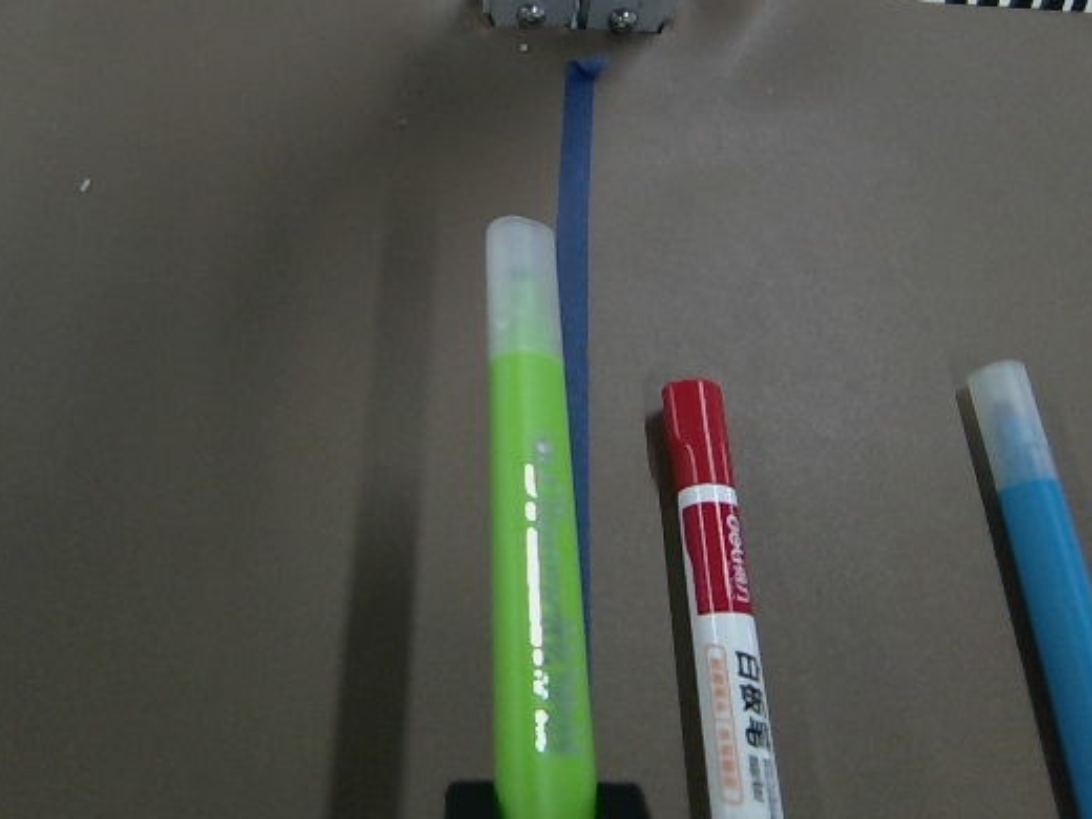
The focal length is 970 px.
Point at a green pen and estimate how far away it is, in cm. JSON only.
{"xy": [540, 681], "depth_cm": 14.8}
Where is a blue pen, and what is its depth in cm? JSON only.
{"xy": [1082, 683], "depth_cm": 22.6}
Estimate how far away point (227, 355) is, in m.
0.286
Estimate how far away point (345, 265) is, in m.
0.303
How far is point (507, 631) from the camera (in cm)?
15.5
